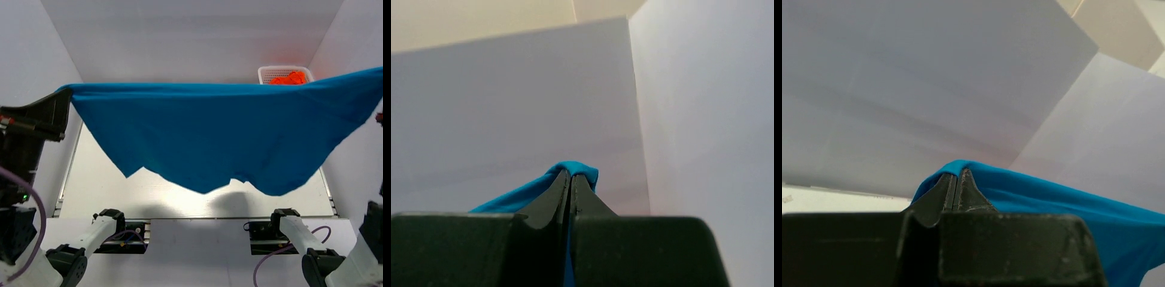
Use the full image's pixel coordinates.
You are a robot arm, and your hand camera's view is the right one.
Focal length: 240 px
Operator: In this picture, how far from the camera is pixel 957,85?
[A] 0.19 m [B] 0.40 m [C] 0.85 m [D] 0.09 m
Robot: C
Operator: How far apart, point to point, are pixel 1024,143 and pixel 860,63?
[A] 5.37 m [B] 0.80 m [C] 2.85 m [D] 1.51 m
Robot: B
Operator: Is it more than 0.6 m from the camera to pixel 1035,27?
[A] Yes [B] No
Robot: A
Operator: Give the depth of pixel 860,63 relative to the camera.
[A] 0.34 m [B] 0.68 m
Robot: B
Operator: Give me the range from the camera to pixel 822,210.
[A] 0.77 m [B] 0.21 m [C] 0.11 m [D] 0.40 m
Robot: A
